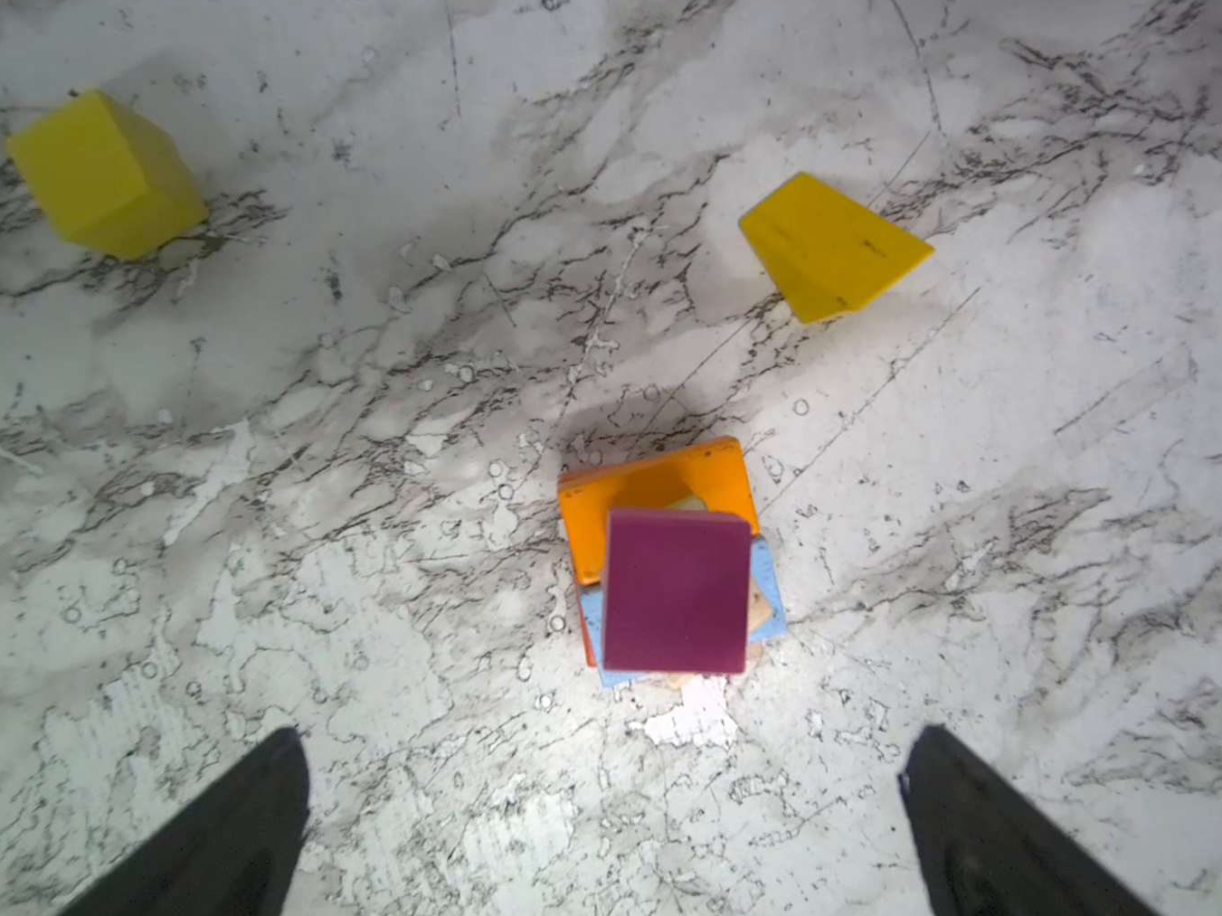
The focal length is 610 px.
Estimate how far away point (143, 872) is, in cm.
6.5
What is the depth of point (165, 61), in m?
0.199
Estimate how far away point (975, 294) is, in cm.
21.7
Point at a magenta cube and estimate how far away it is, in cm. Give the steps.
Location: (677, 579)
Endpoints: (604, 588), (748, 594)
Size in pixels = sqrt((748 - 604)^2 + (594 - 588)^2) = 144 px
Actual size ≈ 2.9 cm
Distance = focal length * actual size / size in pixels = 610 * 2.9 / 144 = 12.3 cm
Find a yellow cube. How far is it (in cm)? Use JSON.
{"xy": [98, 161], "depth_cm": 17.2}
